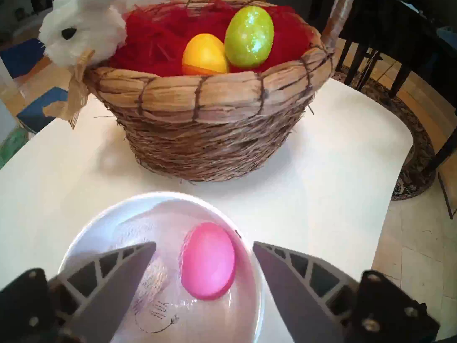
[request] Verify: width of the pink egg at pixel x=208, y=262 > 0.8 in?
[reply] yes
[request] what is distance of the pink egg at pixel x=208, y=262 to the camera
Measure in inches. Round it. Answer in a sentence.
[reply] From the lens, the pink egg at pixel x=208, y=262 is about 5 in away.
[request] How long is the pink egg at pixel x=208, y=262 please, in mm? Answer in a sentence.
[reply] The actual length of the pink egg at pixel x=208, y=262 is close to 51 mm.
